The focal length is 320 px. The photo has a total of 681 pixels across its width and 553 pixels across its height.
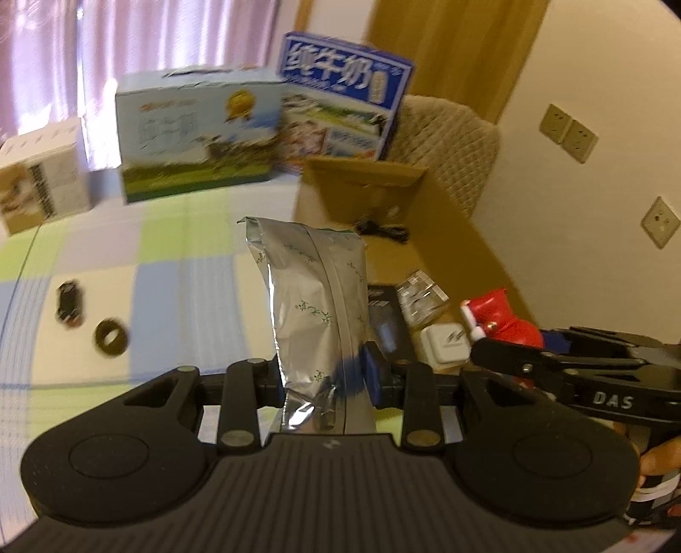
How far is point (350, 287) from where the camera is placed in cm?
14.5

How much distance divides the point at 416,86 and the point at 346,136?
0.26 meters

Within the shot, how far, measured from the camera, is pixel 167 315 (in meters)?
0.35

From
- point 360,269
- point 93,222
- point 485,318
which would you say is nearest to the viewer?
point 360,269

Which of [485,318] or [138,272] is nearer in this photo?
[485,318]

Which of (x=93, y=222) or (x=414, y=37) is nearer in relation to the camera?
(x=93, y=222)

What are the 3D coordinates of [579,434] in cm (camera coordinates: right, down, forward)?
(5.7, 3.7, 4.9)

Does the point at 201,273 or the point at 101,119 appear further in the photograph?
the point at 101,119

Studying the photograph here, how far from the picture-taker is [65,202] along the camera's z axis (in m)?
0.38

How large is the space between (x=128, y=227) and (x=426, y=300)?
0.47m

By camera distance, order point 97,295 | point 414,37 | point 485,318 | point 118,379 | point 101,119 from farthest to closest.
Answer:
point 101,119, point 414,37, point 97,295, point 118,379, point 485,318

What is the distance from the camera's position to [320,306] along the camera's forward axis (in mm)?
127

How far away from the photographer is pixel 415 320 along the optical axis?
422mm

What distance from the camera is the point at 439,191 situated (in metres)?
0.47

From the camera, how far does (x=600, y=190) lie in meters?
0.55

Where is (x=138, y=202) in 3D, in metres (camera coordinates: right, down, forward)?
(-0.332, -0.119, 0.464)

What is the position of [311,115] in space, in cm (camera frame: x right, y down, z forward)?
(-3.7, -28.4, 52.6)

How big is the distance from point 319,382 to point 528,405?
76mm

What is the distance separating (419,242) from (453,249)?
0.09 m

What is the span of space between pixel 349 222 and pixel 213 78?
332 millimetres

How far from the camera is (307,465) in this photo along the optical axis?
5.3 centimetres

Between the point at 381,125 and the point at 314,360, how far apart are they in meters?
0.51

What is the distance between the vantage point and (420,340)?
0.41m
